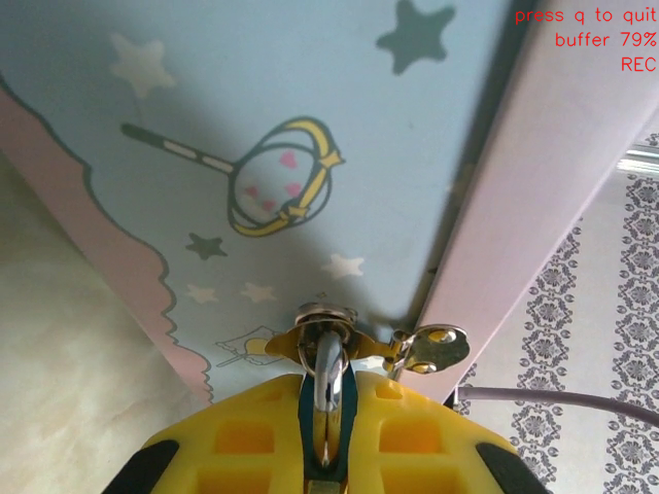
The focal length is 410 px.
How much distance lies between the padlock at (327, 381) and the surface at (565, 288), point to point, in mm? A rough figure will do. 716
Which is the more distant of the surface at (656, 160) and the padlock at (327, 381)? surface at (656, 160)
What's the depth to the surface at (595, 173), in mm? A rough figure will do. 50
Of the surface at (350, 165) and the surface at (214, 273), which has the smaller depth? surface at (350, 165)
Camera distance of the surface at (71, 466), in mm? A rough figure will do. 115
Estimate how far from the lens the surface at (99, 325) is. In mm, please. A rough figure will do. 114
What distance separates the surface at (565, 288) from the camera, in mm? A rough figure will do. 665
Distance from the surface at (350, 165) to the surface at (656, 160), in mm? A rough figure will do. 857
